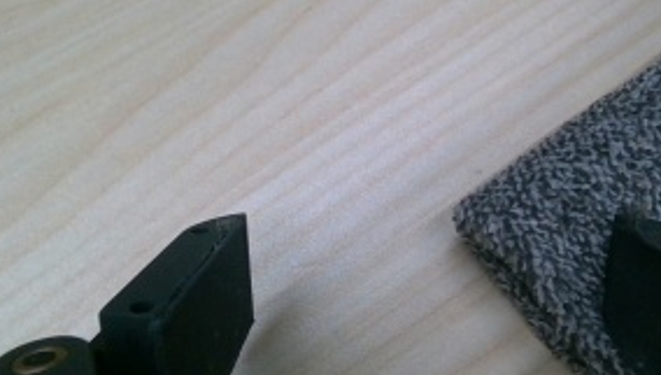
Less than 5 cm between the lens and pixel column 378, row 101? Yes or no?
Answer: No.
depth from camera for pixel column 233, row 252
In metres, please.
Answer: The camera is 0.087 m from pixel column 233, row 252.
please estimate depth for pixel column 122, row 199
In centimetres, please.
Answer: That's 13.0 cm.
